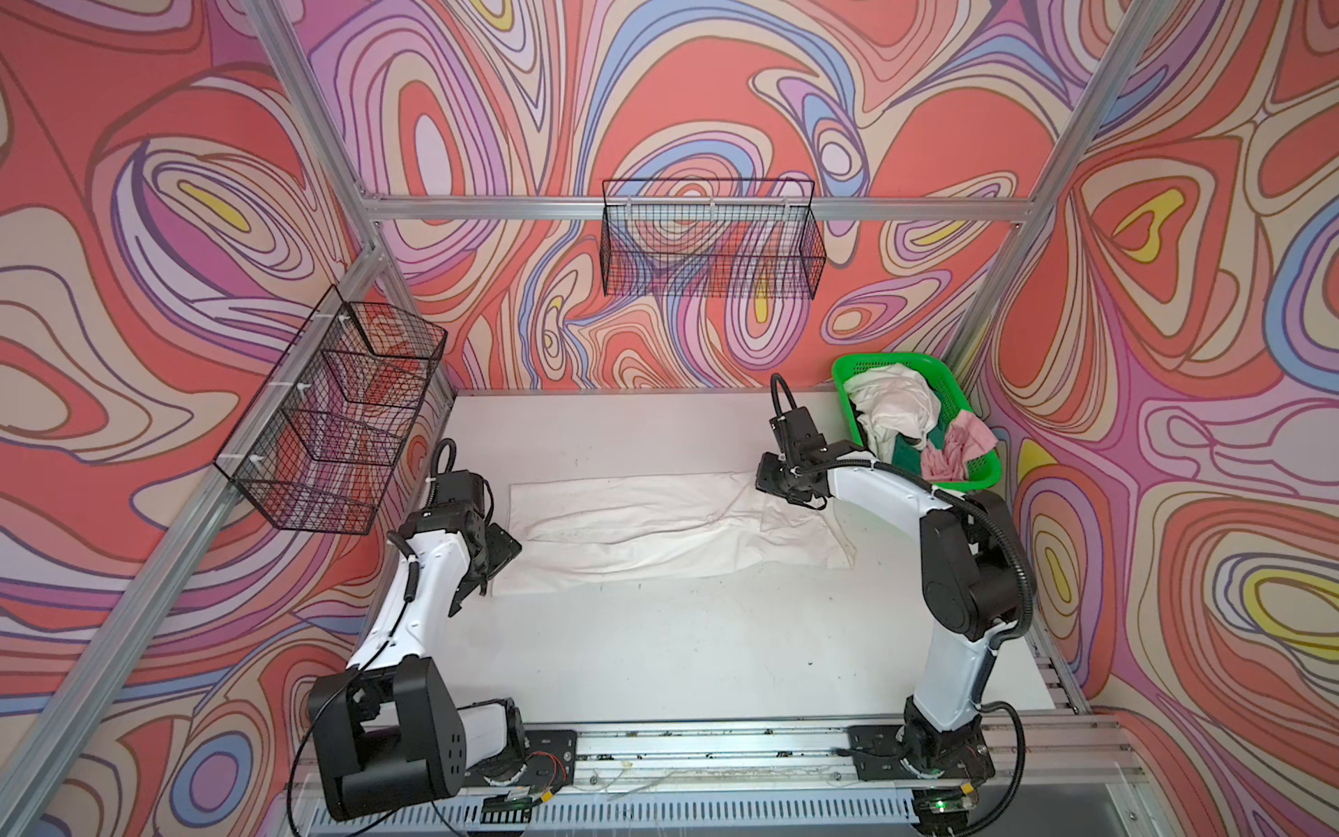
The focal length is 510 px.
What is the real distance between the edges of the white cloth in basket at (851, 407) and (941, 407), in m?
0.180
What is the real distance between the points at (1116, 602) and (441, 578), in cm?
94.2
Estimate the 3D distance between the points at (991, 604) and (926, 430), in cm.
59.2
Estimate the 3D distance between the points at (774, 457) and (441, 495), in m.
0.533
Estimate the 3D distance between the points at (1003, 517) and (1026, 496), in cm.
54.7
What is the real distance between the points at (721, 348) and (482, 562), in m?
0.730
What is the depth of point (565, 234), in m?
0.989
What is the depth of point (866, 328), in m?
1.161
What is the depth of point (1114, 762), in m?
0.746
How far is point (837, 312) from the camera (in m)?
1.133
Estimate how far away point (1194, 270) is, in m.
0.657
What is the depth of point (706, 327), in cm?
115.9
